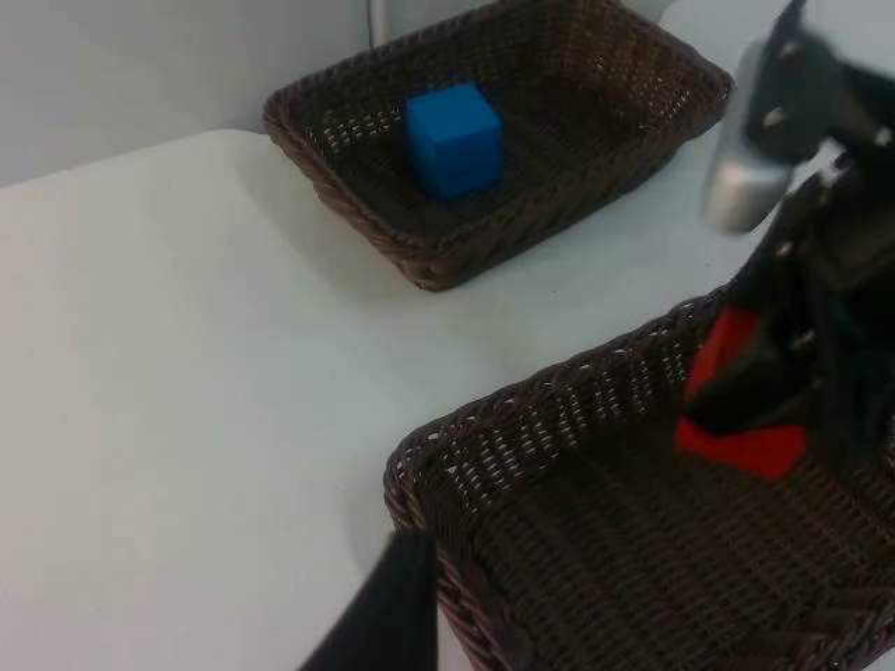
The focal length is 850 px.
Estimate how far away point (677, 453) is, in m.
0.484
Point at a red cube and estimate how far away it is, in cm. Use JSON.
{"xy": [741, 434], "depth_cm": 37.2}
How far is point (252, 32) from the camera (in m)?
0.622
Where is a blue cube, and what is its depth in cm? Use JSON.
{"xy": [453, 141], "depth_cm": 56.0}
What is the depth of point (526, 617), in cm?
42.3
